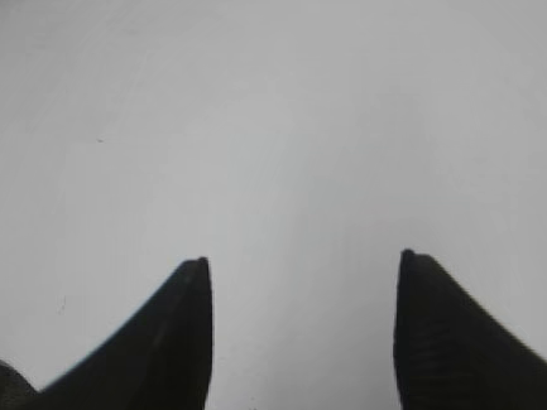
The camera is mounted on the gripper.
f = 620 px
the point at (30, 375) depth (millimetres):
332
farther from viewpoint the point at (279, 271) vs the point at (346, 80):
point at (346, 80)
range the point at (346, 80) to the point at (243, 333) (millimetres):
200
distance to the point at (311, 28) minus distance to the point at (505, 312) (millimetres):
115
